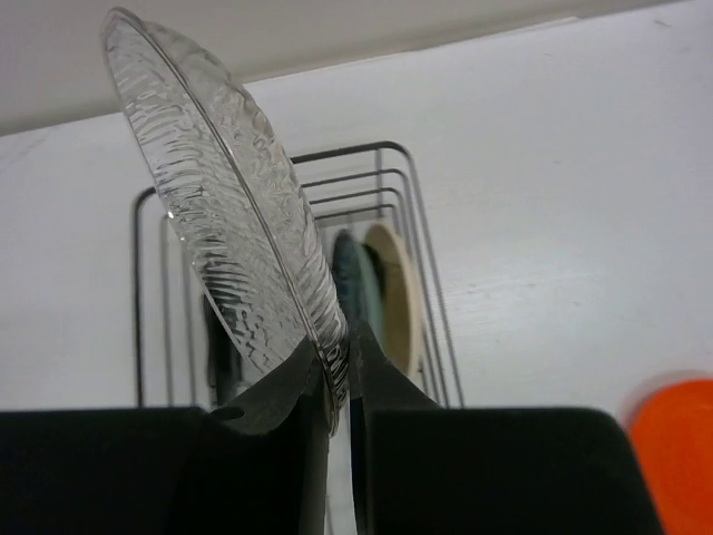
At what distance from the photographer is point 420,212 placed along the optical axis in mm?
476

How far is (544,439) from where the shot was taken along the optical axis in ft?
0.104

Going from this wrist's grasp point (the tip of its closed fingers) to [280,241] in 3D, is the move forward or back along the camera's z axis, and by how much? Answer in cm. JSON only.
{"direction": "back", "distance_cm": 2.1}

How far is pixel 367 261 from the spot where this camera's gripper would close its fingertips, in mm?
185

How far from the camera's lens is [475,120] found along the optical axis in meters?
0.495

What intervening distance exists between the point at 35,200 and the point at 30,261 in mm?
78

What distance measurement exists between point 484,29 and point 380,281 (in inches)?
14.70

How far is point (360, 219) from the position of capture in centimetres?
48.0

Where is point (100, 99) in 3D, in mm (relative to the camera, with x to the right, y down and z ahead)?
(-315, -208, 531)

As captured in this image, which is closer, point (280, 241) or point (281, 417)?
point (281, 417)

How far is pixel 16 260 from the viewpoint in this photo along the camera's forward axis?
1.686 feet

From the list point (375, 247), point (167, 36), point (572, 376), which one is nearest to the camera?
point (167, 36)

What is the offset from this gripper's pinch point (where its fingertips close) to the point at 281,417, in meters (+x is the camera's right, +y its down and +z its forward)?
(-0.007, 0.004, -0.079)

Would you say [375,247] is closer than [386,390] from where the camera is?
No

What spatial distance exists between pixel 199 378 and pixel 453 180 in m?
0.344

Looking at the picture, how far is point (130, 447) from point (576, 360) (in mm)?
459

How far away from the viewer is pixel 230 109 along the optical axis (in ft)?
0.414

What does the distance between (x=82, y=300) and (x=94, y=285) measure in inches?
0.78

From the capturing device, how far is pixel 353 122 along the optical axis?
51.0cm

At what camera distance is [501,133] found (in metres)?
0.488

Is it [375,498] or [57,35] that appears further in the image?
[57,35]

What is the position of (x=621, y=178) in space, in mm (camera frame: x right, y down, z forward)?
(278, -97, 462)

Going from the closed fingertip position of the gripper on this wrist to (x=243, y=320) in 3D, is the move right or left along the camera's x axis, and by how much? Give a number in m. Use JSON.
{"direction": "left", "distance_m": 0.043}

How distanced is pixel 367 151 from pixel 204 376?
0.302 m

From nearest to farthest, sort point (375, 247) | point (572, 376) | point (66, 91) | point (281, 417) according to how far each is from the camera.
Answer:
point (281, 417) → point (375, 247) → point (572, 376) → point (66, 91)

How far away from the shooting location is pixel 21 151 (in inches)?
21.68

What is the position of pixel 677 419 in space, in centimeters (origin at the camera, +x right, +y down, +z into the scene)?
(29.2, 13.6, 39.8)
